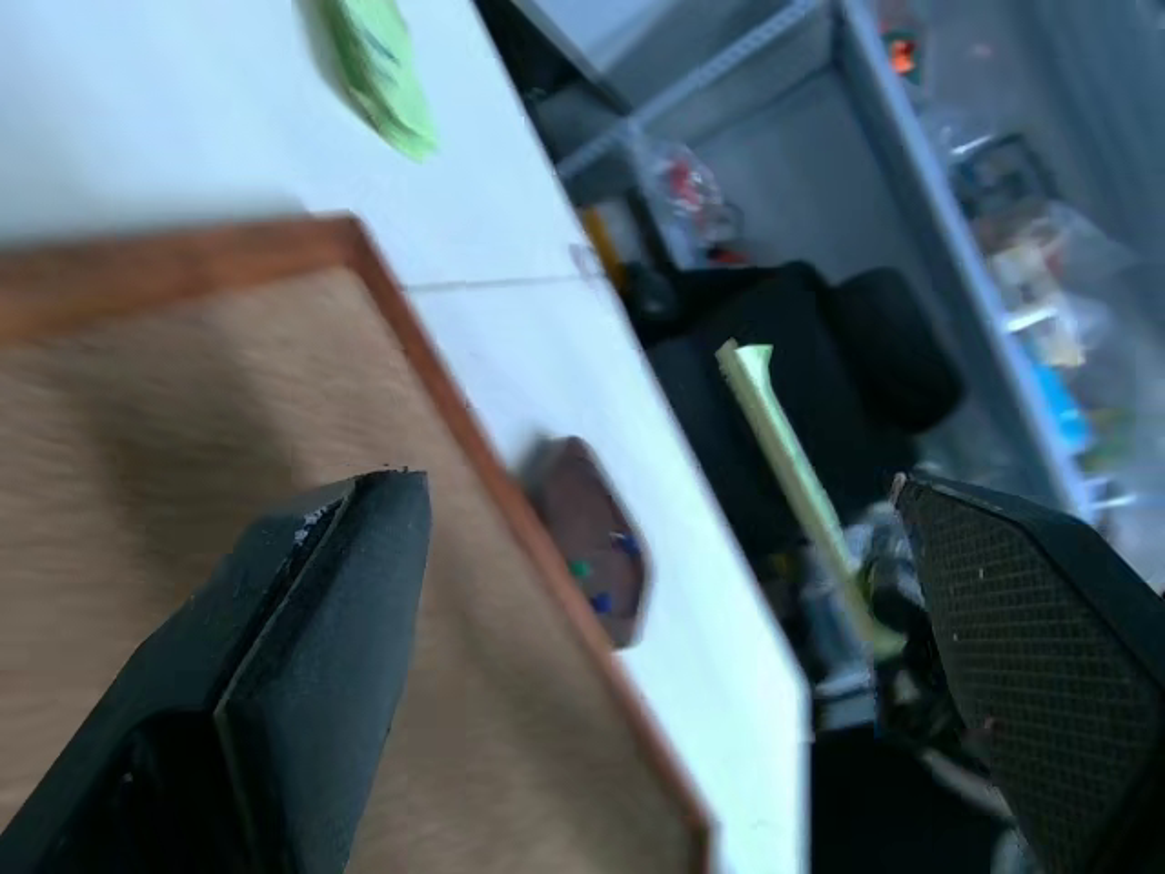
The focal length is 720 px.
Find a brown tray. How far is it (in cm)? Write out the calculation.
Pixel: (587, 552)
Edges: (540, 438), (642, 619)
Size in pixels = √((642 - 540)² + (619 - 438)²) = 208 px
Actual size ≈ 9.9 cm
Distance = focal length × actual size / size in pixels = 720 × 9.9 / 208 = 34.3 cm
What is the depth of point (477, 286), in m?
0.358
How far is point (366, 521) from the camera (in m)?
0.077
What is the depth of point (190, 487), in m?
0.155
